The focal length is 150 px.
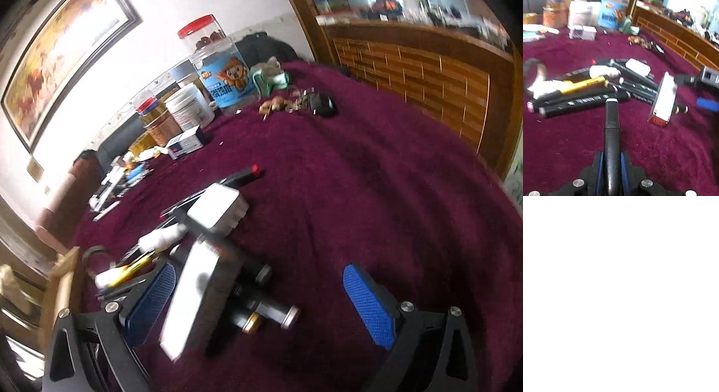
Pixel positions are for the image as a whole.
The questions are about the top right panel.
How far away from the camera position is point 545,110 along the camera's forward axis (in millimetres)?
186

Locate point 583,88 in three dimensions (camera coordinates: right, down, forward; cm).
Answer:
(-6.3, -1.7, 24.1)

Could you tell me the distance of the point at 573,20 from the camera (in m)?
0.455

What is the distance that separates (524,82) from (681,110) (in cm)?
28.5

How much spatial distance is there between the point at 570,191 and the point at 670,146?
0.190 metres

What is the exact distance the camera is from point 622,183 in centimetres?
9.3

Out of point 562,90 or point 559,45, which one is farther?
point 559,45

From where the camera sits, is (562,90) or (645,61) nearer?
(562,90)

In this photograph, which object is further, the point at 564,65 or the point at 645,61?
the point at 645,61

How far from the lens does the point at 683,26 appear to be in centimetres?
95.5

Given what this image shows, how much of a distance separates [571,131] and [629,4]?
70.20 inches

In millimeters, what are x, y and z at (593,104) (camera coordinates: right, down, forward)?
(-44, 10, 226)

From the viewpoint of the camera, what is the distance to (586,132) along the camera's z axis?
194mm

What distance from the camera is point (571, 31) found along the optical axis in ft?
1.316

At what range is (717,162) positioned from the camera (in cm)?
21.3

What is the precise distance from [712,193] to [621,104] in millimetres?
228

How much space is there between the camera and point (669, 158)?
19.7 centimetres
